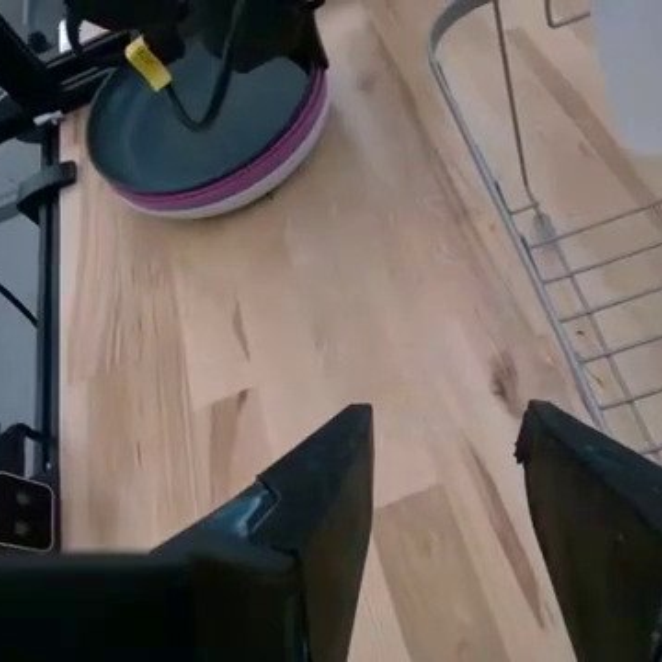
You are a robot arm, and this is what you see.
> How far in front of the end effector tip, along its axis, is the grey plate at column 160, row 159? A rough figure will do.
39 cm.
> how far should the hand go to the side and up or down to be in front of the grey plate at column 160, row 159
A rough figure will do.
20 cm left; 1 cm up.
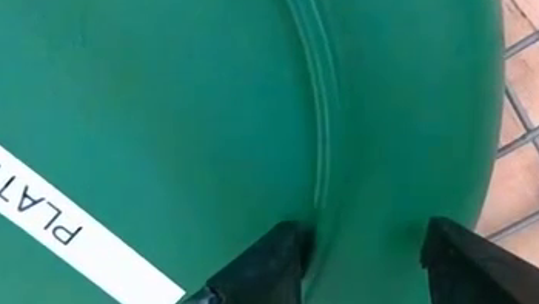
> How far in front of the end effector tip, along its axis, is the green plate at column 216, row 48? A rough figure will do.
2 cm.
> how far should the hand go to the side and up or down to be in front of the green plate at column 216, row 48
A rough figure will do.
3 cm left; 4 cm up.
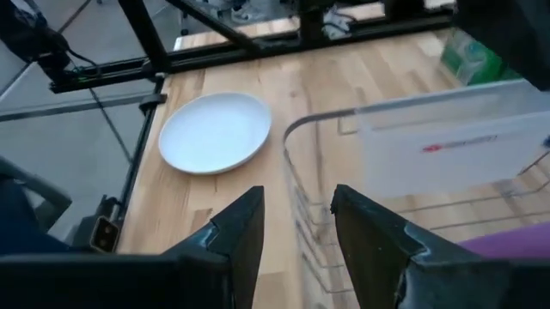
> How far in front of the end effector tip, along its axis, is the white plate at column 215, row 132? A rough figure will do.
39 cm.
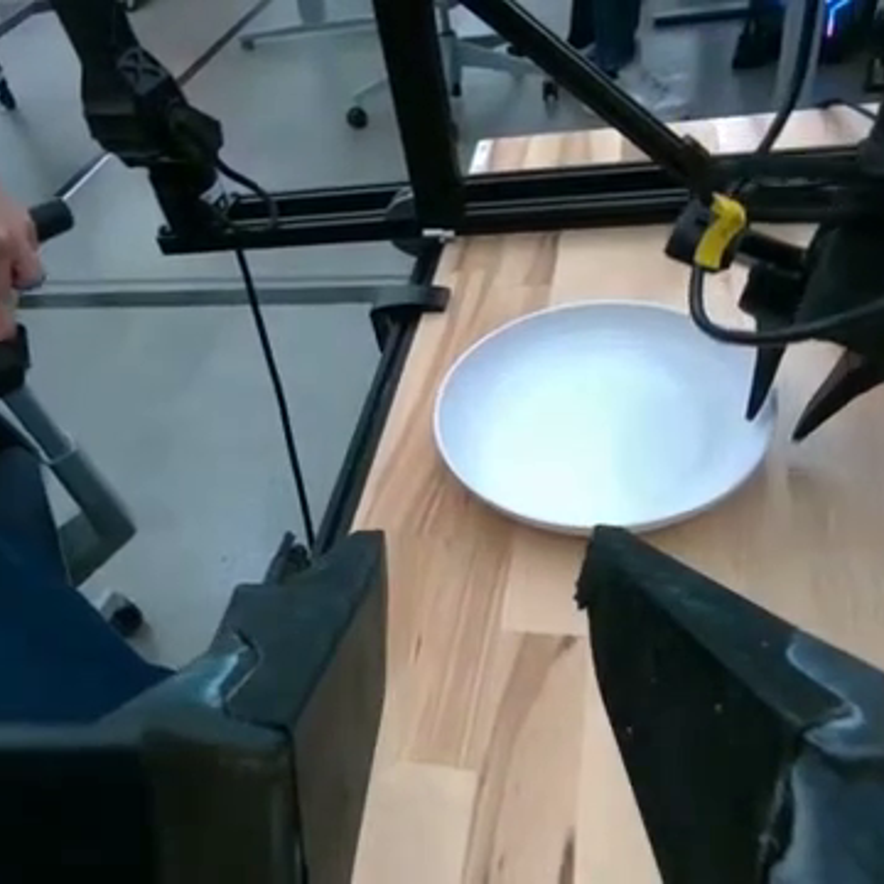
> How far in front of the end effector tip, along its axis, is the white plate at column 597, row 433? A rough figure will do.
35 cm.
